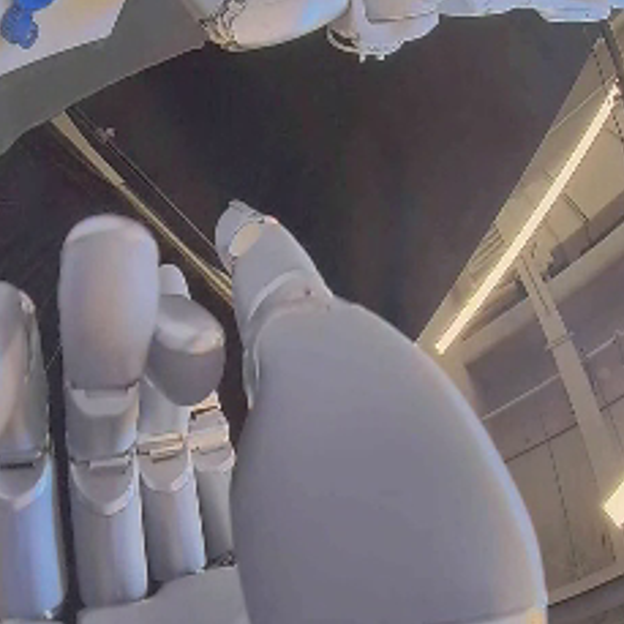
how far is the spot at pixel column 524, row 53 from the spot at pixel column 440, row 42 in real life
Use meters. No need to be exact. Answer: 0.29 meters
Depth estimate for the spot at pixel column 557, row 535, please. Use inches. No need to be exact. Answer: 73 inches
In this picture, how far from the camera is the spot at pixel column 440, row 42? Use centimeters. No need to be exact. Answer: 93 centimeters
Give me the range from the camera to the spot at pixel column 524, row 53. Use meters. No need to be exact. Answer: 0.95 meters
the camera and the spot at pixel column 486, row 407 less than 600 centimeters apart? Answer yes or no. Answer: Yes
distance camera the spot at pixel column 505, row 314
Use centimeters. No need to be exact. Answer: 268 centimeters
